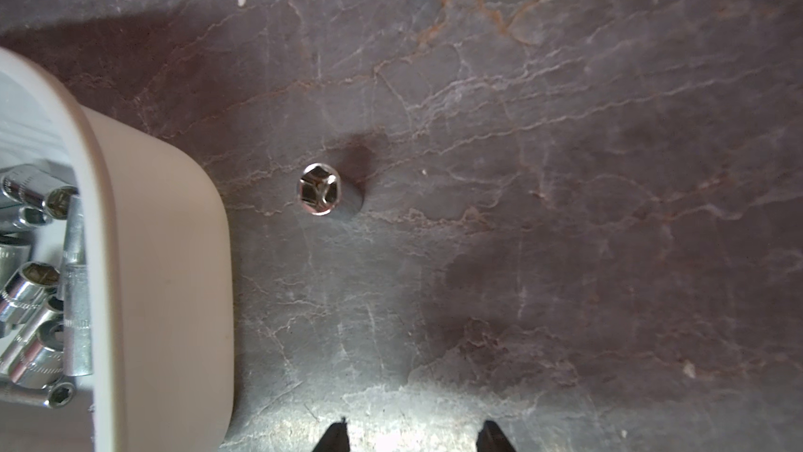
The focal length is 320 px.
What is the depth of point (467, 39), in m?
0.127
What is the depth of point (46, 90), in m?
0.082
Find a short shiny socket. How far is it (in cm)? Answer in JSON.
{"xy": [328, 196], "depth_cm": 11.3}
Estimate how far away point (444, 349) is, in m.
0.133
